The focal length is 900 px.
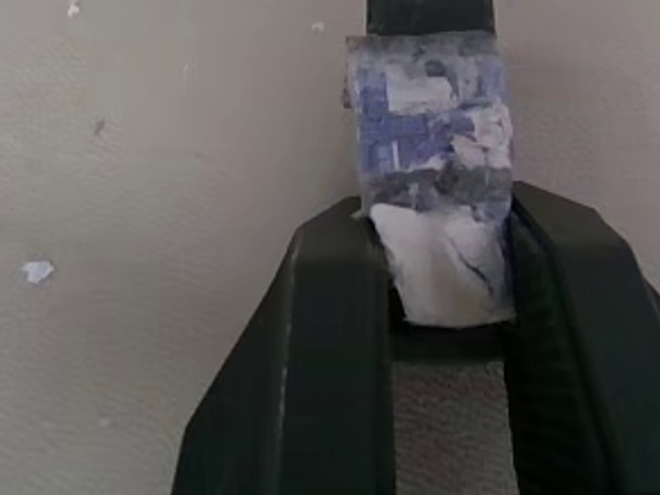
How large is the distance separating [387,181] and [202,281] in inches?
1.20

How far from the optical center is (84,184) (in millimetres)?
112

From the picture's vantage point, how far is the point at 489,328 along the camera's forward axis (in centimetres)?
8.4

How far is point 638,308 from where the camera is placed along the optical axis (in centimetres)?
7.0

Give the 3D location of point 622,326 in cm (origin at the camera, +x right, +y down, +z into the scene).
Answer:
(2.2, 0.6, 6.8)

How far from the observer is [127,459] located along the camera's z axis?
0.101 meters

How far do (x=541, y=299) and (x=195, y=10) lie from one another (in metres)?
0.067

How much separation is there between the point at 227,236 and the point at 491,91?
3.7cm

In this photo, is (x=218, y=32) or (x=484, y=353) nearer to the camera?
(x=484, y=353)

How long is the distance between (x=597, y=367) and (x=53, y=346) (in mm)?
65

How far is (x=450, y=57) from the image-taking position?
0.091 meters

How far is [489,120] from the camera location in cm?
8.8

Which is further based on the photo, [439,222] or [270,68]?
[270,68]

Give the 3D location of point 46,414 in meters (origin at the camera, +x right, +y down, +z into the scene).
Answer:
(-0.031, 0.018, 0.103)

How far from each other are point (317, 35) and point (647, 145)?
0.044 m

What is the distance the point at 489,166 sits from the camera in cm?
8.6

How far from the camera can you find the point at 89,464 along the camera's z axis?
3.97 inches

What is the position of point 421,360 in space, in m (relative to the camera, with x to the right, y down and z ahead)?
(0.009, 0.011, 0.087)

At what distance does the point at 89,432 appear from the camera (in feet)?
0.334
